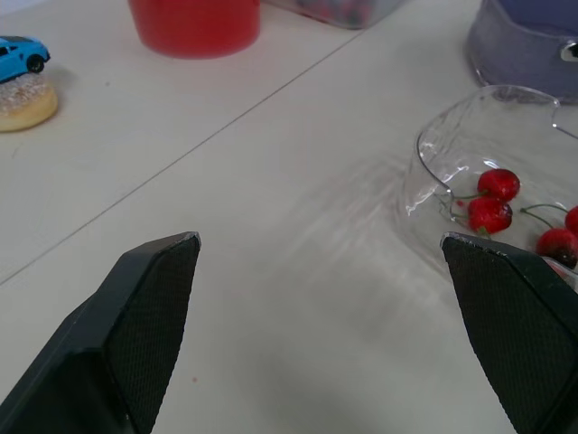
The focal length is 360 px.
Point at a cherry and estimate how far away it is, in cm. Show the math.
Position in the image: (489, 212)
Edges: (469, 215), (511, 215)
Size in pixels = 511 - 469 = 42 px
Physical size ≈ 3.1 cm
Distance = focal length * physical size / size in pixels = 360 * 3.1 / 42 = 26.6 cm
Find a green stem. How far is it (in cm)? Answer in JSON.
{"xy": [525, 210], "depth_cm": 29.3}
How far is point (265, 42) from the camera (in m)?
0.458
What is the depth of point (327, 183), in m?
0.301
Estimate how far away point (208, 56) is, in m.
0.427
